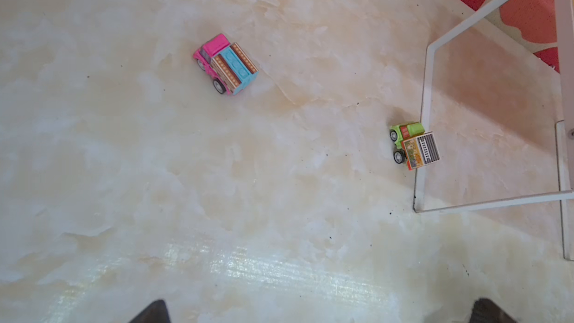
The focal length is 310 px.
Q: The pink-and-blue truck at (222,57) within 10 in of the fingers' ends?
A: yes
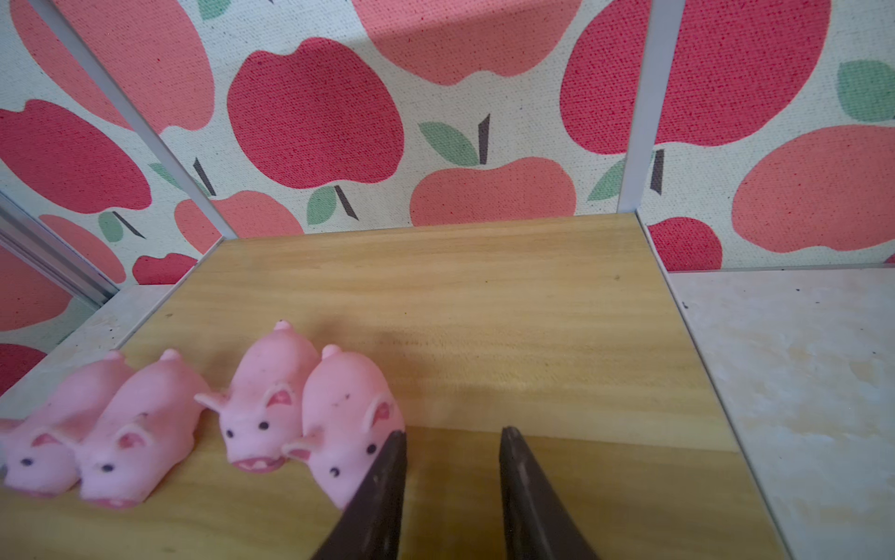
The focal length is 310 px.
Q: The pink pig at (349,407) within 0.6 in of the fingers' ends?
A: no
